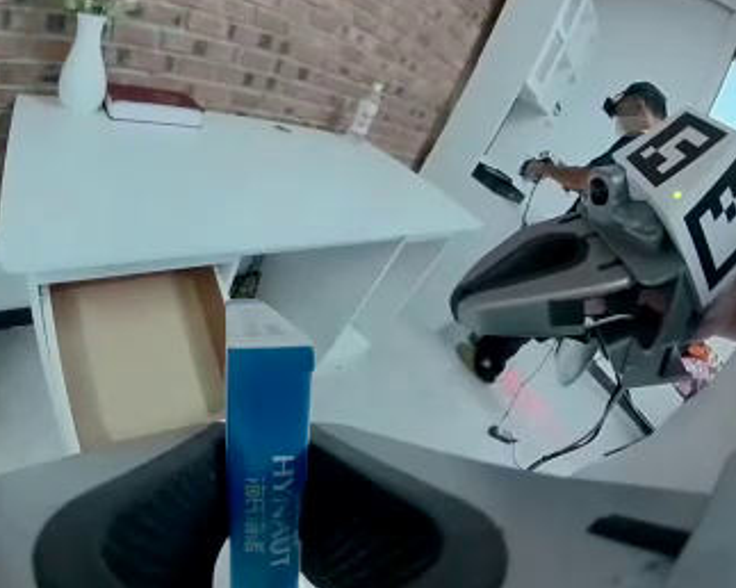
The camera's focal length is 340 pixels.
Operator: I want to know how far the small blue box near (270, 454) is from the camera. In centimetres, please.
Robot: In camera coordinates, the small blue box near (270, 454) has a depth of 9.4 cm.
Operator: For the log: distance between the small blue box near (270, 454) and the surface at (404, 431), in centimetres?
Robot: The vector from the small blue box near (270, 454) to the surface at (404, 431) has a length of 153.9 cm.
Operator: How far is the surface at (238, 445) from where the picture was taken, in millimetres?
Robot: The distance between the lens and the surface at (238, 445) is 90 mm.
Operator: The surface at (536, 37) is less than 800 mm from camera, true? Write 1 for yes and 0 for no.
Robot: 0
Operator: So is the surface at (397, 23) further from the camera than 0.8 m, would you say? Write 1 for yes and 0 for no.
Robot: 1
